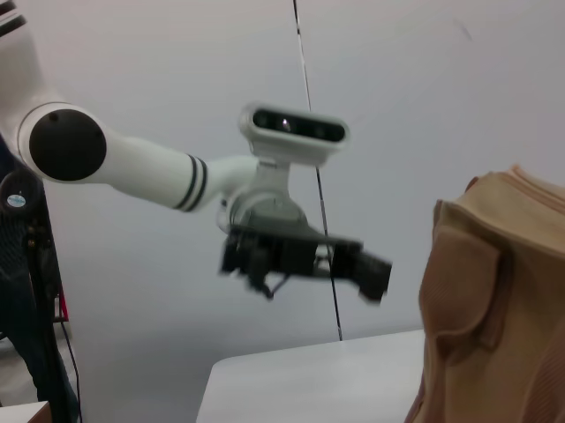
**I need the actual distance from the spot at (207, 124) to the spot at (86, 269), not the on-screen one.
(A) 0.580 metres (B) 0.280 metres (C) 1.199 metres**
B

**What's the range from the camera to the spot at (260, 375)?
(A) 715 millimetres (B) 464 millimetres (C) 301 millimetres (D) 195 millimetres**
A

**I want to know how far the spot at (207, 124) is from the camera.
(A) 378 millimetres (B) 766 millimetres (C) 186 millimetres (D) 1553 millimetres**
B

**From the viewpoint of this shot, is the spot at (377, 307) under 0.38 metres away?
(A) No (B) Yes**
A

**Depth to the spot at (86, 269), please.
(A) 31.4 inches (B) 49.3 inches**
A

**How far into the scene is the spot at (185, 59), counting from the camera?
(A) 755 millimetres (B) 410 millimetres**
A

